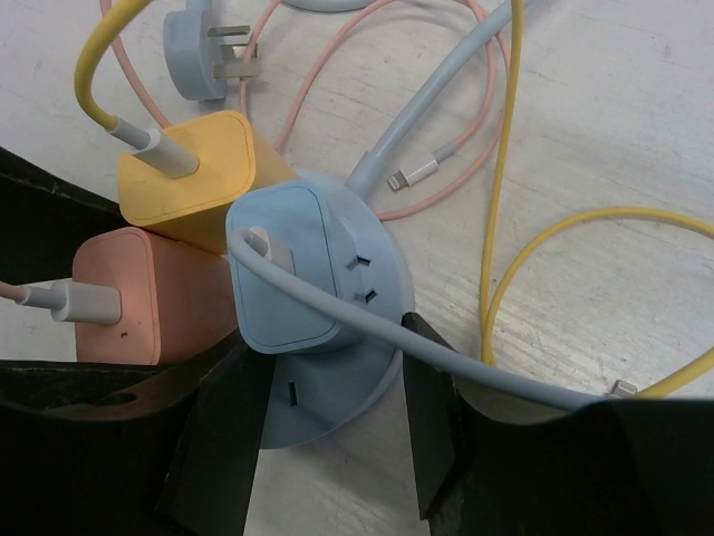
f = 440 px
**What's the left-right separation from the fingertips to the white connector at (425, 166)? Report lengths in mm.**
34 to the right

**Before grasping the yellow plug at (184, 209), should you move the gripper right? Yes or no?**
no

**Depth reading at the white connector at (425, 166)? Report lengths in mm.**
180

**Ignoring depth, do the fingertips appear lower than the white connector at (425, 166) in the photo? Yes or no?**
yes

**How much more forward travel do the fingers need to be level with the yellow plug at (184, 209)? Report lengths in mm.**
6

